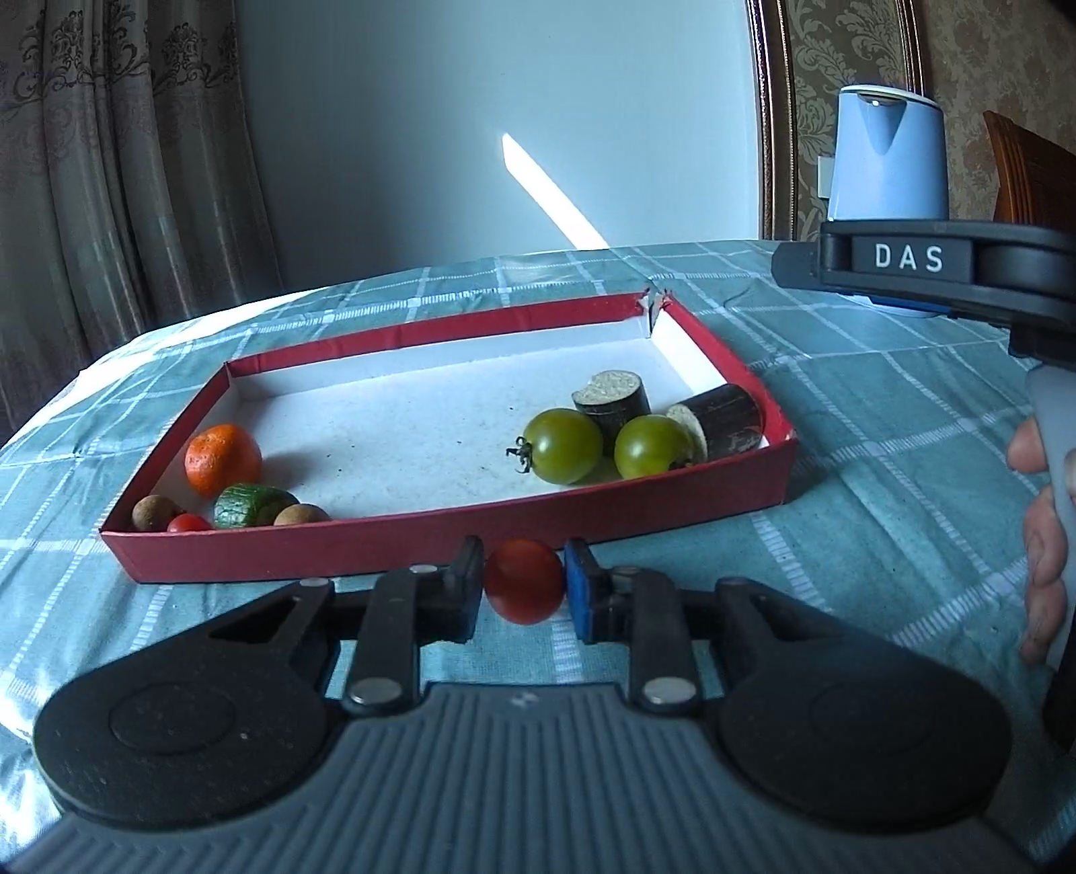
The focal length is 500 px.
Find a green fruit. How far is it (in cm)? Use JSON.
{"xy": [651, 444], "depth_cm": 19.7}
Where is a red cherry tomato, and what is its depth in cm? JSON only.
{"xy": [524, 575], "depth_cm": 13.1}
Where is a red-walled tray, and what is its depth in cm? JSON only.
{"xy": [337, 392], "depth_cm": 32.3}
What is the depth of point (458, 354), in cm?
33.6
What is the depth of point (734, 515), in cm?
19.5
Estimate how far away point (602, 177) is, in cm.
98.4
